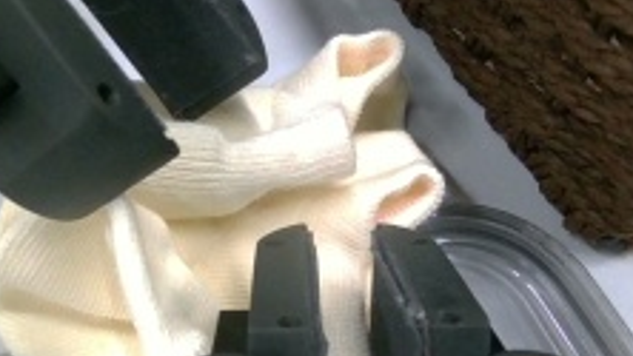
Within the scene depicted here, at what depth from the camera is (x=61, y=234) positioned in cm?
8.6

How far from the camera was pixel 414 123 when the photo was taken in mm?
163

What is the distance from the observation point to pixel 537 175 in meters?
0.146

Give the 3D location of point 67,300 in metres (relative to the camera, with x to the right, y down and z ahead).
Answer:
(-0.037, 0.018, 0.088)

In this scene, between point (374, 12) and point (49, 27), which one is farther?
point (374, 12)

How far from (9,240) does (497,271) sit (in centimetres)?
9.9

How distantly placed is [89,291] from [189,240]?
0.058ft

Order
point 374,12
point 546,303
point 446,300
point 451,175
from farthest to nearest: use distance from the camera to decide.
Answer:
point 374,12
point 451,175
point 546,303
point 446,300

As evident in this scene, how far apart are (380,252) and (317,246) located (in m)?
0.017

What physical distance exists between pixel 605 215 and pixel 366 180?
5.8 centimetres

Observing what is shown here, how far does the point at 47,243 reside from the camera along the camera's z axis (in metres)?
0.086

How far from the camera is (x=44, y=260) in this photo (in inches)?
3.38

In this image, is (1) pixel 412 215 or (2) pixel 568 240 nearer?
(1) pixel 412 215

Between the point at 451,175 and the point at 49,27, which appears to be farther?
the point at 451,175

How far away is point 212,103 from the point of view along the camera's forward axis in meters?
0.112

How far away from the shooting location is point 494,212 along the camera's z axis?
5.71 inches

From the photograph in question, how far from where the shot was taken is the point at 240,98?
0.107 meters

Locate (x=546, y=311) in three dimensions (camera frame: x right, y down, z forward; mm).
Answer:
(49, 29, 131)

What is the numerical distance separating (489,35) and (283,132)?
0.073 m

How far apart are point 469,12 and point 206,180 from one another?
0.090 metres

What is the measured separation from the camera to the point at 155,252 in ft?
0.300

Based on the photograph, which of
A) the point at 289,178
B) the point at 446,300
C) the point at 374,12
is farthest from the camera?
the point at 374,12

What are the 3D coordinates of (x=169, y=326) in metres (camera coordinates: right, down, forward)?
(-0.022, 0.022, 0.089)
